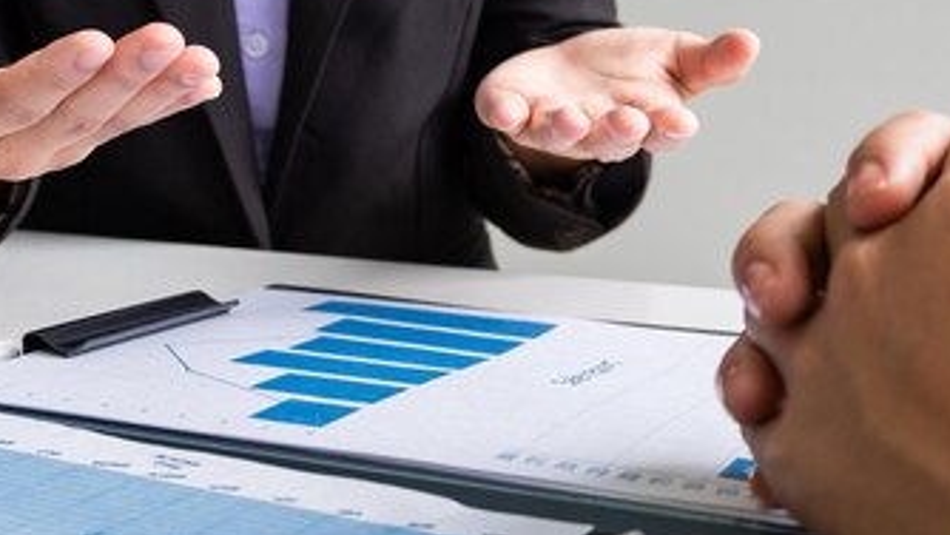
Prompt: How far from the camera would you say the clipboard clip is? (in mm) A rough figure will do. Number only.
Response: 923

